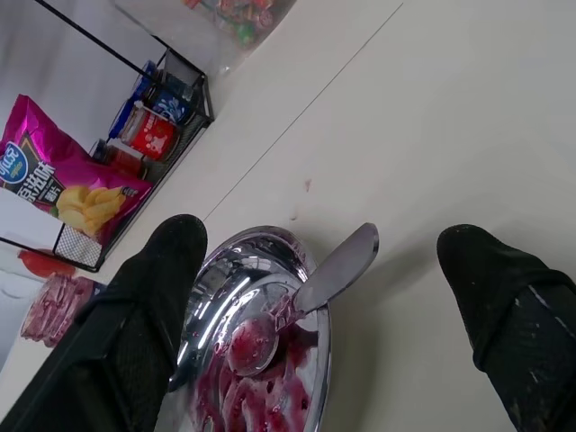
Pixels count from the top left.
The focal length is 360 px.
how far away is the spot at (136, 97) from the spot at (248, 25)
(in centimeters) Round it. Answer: About 17 centimeters.
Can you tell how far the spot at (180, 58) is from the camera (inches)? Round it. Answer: About 20 inches.
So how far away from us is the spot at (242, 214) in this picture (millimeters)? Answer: About 259 millimeters.
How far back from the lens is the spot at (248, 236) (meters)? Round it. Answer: About 0.19 meters.
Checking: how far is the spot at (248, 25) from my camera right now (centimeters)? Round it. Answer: About 40 centimeters.
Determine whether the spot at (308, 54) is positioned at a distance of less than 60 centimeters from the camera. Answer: Yes.
